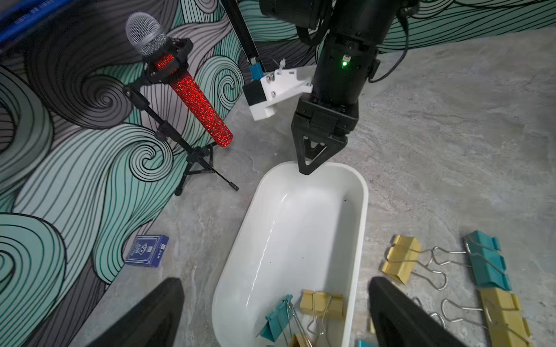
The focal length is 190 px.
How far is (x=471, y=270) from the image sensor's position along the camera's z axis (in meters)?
0.217

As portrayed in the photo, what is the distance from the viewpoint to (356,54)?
0.187 m

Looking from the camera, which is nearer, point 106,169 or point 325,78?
point 325,78

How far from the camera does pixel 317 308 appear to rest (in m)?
0.241

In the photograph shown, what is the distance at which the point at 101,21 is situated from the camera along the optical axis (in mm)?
390

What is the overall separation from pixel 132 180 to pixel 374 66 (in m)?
0.543

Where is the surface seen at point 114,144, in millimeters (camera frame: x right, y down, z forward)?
(-362, -70, 442)

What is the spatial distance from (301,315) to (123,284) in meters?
0.395

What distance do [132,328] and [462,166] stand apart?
383 mm

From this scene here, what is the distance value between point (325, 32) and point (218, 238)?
0.351 meters

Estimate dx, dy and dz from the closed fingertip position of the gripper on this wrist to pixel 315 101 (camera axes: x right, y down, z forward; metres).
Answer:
(0.044, -0.127, 0.115)

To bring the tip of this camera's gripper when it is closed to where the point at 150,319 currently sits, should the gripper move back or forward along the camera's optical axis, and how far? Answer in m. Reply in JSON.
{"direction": "back", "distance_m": 0.023}

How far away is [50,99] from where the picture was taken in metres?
0.356

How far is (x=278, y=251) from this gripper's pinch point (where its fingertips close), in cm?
22.6

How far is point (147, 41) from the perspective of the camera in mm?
270

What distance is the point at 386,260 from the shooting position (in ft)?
0.814

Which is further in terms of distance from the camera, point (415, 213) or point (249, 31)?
point (249, 31)

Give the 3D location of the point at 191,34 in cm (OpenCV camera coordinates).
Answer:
(-23.1, -37.5, 54.5)

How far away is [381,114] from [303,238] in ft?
0.905

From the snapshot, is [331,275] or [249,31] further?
[249,31]

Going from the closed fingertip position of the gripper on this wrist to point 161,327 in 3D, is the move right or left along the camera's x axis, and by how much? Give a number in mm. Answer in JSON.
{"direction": "left", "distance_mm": 46}

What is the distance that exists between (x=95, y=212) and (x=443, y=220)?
0.637 meters

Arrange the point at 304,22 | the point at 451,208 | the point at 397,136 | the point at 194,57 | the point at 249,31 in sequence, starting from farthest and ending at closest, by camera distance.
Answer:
the point at 249,31, the point at 194,57, the point at 397,136, the point at 451,208, the point at 304,22

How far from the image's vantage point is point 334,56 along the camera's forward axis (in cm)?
19.5

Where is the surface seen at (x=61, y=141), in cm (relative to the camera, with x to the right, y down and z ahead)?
(-41.1, -6.4, 37.4)

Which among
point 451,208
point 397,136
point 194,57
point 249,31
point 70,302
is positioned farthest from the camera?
point 249,31

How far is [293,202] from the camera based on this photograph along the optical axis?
351 millimetres
